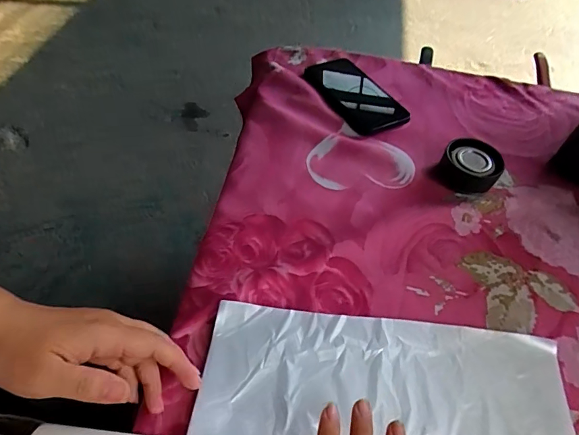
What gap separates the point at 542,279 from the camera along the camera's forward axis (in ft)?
1.38

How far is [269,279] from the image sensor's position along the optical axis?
15.64 inches

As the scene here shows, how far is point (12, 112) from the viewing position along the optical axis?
4.095ft

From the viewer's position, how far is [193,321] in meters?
0.37

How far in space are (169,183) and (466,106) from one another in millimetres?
861

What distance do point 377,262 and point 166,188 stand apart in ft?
2.87

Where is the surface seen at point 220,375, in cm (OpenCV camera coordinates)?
(-5.6, 12.8, 33.6)

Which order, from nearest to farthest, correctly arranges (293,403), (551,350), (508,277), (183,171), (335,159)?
(293,403) → (551,350) → (508,277) → (335,159) → (183,171)

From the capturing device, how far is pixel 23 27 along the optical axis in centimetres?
135.4

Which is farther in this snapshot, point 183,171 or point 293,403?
point 183,171

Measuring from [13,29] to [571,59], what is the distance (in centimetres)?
223.7

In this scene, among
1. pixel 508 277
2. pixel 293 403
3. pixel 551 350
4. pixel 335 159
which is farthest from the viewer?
pixel 335 159

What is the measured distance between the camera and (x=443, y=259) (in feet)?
1.41

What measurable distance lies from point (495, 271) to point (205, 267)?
295mm

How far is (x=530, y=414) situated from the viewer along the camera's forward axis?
33.8cm

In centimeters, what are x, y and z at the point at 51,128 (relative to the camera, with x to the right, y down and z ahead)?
(-71.0, -26.7, 124.0)

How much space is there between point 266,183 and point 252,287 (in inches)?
5.49

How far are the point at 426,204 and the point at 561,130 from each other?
0.860 ft

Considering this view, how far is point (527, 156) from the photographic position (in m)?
0.54

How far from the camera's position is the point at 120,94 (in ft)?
4.33

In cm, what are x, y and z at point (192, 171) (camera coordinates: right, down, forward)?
(-29.7, -14.0, 127.4)

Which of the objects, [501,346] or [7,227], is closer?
[501,346]

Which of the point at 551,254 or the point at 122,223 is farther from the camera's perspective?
the point at 122,223
